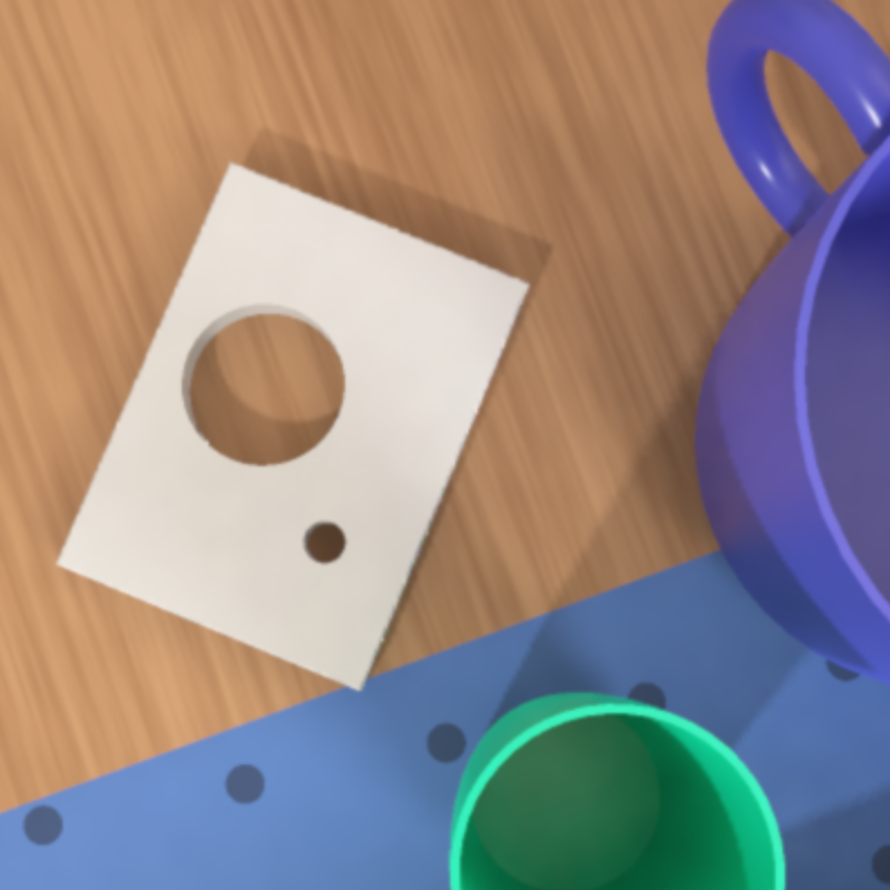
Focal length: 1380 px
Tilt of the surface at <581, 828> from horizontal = 0°
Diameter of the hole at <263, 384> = 0.031m
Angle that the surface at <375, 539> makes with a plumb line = 90°
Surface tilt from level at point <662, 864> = 85°
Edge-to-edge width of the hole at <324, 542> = 0.008m
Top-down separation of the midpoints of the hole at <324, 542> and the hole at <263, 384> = 0.032m
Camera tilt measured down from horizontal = 84°
